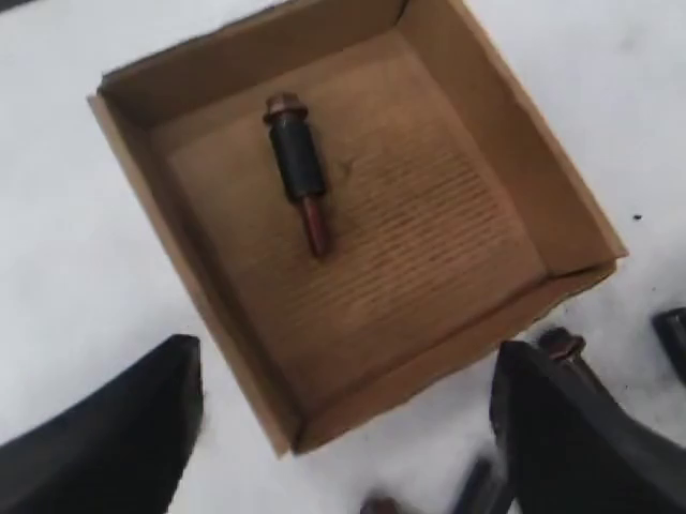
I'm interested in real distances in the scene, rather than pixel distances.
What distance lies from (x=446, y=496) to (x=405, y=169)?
14.2 cm

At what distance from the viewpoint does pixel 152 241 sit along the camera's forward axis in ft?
0.746

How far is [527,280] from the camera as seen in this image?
0.796 ft

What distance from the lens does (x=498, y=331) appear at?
20.8cm

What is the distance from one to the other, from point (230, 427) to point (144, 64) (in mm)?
147

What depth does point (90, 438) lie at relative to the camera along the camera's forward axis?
75 mm

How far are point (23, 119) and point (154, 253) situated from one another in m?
0.084

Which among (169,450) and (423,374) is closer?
(169,450)

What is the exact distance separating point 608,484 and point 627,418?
0.051ft

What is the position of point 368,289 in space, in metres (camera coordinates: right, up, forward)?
(0.011, -0.025, 0.233)

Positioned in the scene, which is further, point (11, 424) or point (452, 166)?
point (452, 166)

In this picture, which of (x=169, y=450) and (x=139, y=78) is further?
(x=139, y=78)

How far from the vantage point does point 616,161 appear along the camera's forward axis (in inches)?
10.41

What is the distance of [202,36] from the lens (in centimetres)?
21.0

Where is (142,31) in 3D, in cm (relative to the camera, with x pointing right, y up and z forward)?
(-9.4, 9.5, 25.0)

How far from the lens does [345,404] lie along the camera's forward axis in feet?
0.695

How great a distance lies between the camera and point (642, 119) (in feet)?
0.892

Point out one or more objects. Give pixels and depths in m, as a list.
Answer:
- cardboard box [430,369]: 0.204 m
